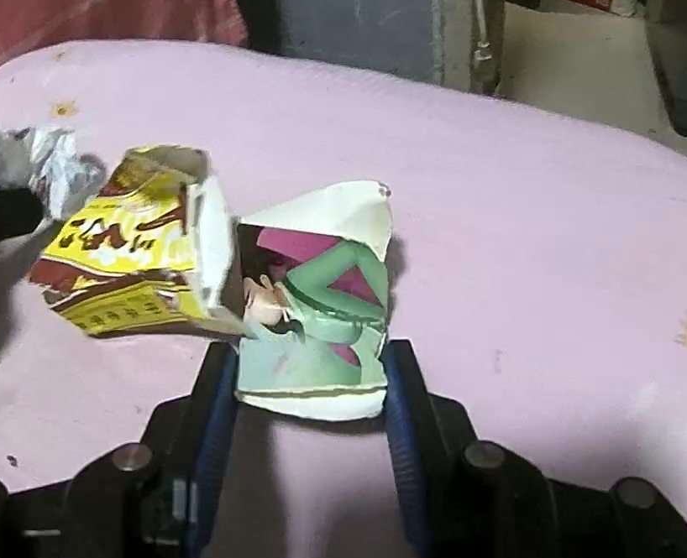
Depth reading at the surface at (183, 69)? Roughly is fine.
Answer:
9in.
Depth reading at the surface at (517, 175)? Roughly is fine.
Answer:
6in.
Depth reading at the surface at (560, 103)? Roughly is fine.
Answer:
37in.
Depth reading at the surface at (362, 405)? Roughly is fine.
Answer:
4in.
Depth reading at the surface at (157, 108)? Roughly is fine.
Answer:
8in.
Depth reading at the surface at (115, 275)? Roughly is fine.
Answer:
5in.
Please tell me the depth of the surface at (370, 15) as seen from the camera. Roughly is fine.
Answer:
22in.
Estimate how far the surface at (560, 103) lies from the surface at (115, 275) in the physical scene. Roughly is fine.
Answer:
40in.
